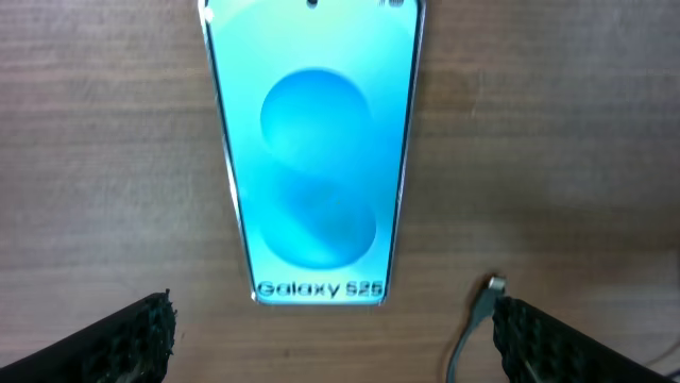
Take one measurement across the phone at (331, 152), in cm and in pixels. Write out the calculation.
Real size ≈ 7.1 cm
Edges: (225, 152), (406, 152)
Size in the image = 406 - 225 = 181 px
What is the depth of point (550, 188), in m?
0.157
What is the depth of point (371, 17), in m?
0.110
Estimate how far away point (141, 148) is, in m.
0.139
